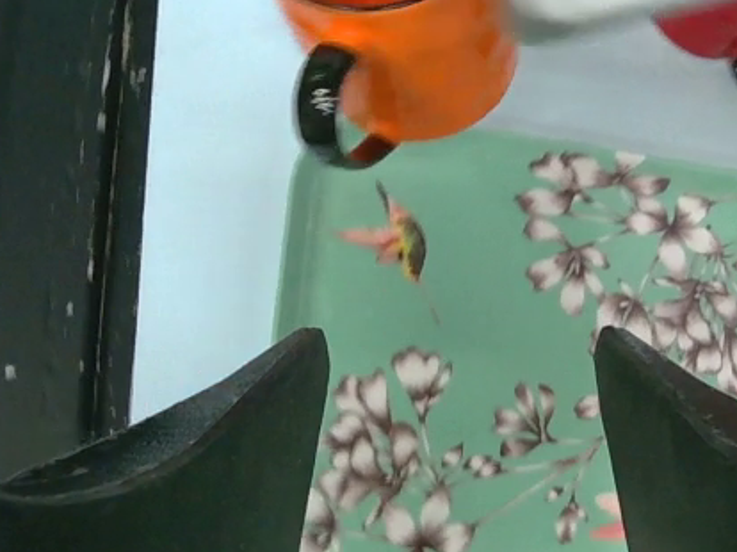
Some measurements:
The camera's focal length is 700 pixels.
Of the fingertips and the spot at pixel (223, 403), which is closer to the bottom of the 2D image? The spot at pixel (223, 403) is nearer the bottom of the 2D image than the fingertips.
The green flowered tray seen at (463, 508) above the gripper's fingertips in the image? No.
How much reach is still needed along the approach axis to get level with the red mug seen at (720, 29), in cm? 30.1 centimetres or so.
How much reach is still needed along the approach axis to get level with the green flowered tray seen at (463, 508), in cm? 5.0 centimetres or so.
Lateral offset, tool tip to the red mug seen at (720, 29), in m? 0.158 metres to the right or so.
